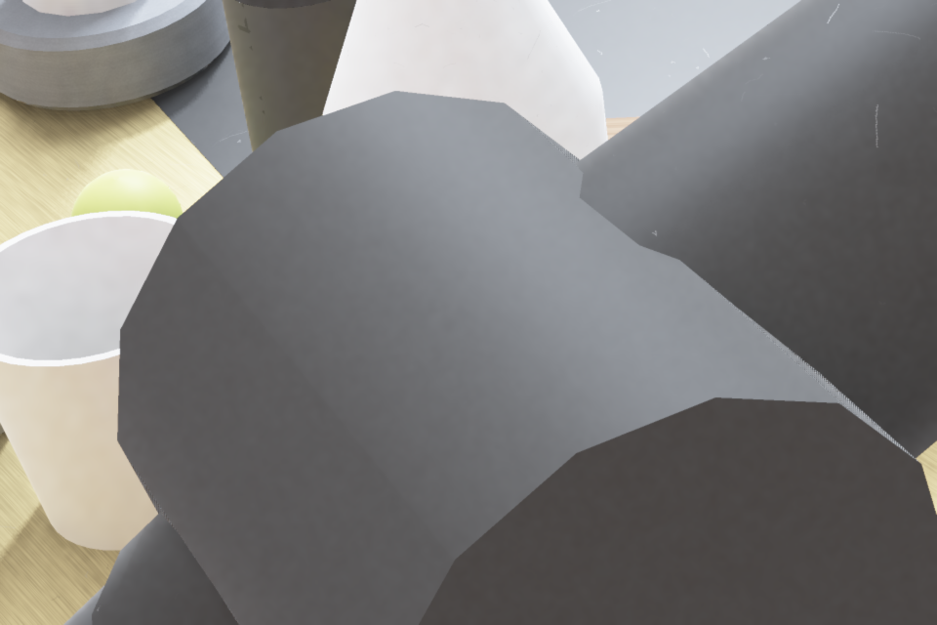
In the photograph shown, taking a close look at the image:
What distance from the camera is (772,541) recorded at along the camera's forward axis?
40.0 cm

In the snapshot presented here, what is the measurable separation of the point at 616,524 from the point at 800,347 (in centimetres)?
6.0

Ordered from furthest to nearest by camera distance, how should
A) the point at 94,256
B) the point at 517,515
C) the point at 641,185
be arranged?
the point at 94,256, the point at 641,185, the point at 517,515

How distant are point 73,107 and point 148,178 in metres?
0.14

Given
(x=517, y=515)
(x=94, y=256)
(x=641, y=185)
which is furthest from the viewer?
(x=94, y=256)

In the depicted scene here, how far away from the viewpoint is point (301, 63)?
939 mm

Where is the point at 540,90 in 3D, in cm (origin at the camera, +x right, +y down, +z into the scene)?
(1.8, -5.7, 68.6)

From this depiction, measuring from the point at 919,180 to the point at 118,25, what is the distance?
70.5 centimetres

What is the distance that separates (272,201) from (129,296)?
0.46m

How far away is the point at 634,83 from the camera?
1083 mm

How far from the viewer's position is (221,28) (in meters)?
1.14

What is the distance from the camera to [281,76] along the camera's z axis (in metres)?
0.94

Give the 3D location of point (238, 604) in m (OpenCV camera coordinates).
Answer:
(-0.037, 0.047, 0.428)

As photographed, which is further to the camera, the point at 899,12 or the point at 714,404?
the point at 899,12

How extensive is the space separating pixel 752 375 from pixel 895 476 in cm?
3.1

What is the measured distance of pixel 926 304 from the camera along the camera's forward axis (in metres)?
0.44

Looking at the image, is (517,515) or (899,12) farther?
(899,12)

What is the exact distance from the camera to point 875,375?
43.7cm

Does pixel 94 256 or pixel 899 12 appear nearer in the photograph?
pixel 899 12

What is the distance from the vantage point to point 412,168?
0.44 metres

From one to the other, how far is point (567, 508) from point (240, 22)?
1.919ft

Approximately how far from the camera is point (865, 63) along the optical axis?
1.486 feet

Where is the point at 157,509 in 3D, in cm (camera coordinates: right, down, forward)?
(-5.6, 3.5, 47.8)
